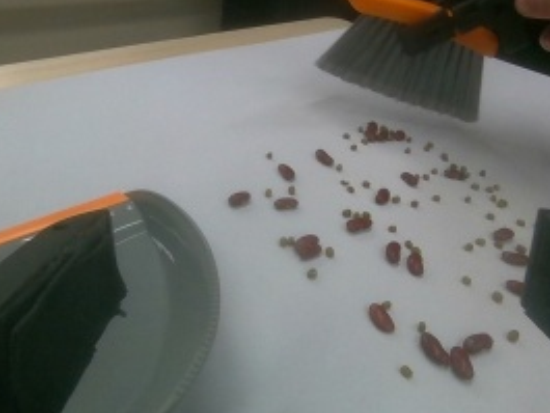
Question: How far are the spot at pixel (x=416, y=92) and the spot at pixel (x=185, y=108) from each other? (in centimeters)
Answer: The distance is about 19.1 cm.

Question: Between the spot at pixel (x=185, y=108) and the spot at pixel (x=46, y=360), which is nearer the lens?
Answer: Looks like the spot at pixel (x=46, y=360).

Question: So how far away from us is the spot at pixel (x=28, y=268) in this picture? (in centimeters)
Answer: About 6.9 cm from the camera.

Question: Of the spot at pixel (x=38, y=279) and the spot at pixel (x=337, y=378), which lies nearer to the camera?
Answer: Pretty sure it's the spot at pixel (x=38, y=279).

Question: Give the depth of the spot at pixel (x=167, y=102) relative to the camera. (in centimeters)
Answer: Roughly 37.0 cm from the viewpoint.

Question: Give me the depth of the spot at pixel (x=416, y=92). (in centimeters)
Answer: Depth: 37.3 cm.

